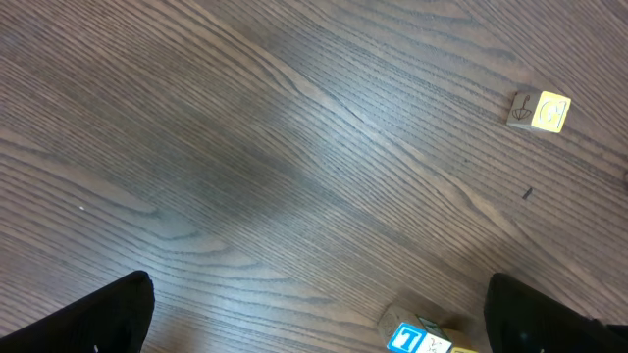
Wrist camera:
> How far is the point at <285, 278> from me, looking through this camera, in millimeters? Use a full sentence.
The distance from the camera to the point at <285, 278> is 301 mm.
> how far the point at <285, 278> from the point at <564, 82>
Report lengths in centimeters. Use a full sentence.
Going straight from the point at <285, 278> to the point at <564, 82> covers 32.3 cm.
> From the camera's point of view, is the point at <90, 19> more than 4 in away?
yep
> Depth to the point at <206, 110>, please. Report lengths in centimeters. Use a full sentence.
The camera sees the point at <206, 110> at a depth of 26.2 cm.
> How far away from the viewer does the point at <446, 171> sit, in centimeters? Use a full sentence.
The point at <446, 171> has a depth from the camera of 30.0 cm.
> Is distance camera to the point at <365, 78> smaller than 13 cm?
nope
